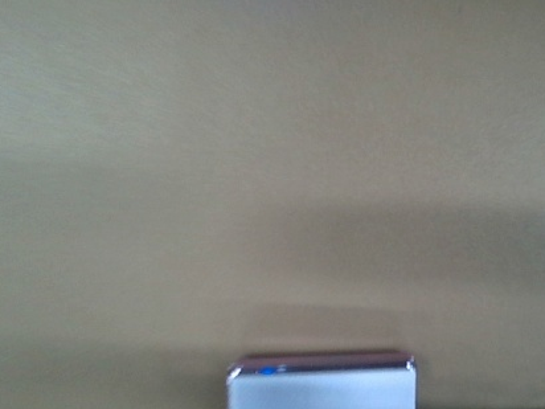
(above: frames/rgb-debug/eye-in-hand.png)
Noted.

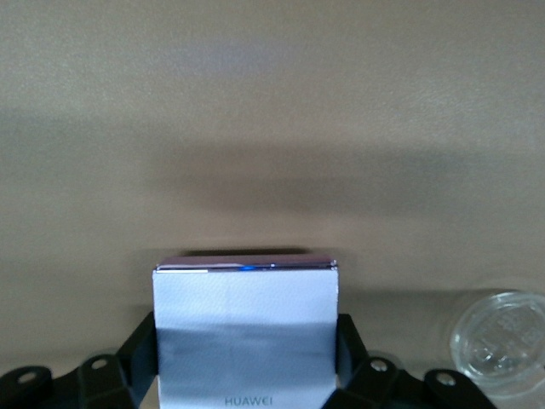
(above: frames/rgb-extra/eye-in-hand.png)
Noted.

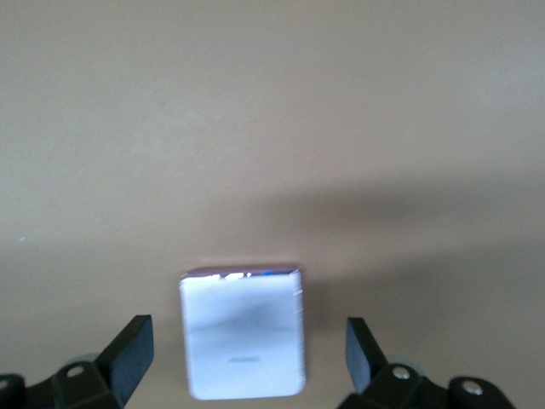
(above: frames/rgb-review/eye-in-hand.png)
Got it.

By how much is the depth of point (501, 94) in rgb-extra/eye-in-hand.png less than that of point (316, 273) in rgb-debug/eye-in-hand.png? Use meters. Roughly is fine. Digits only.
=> 0.07
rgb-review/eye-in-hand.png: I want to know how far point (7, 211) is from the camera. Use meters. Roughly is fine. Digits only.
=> 0.23
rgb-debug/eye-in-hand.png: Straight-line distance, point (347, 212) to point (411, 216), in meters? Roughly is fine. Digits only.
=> 0.03
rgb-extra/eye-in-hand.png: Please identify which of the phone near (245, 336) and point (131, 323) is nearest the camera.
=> phone near (245, 336)
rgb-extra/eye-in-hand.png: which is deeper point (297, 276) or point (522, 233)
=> point (522, 233)
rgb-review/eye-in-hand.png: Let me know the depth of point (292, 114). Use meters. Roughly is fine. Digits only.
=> 0.21
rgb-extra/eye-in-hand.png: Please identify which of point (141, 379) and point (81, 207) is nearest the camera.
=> point (141, 379)
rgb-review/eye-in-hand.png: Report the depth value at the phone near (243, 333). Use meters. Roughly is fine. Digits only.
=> 0.21
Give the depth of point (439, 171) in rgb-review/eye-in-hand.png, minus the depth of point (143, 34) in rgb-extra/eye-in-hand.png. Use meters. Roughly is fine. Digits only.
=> 0.08
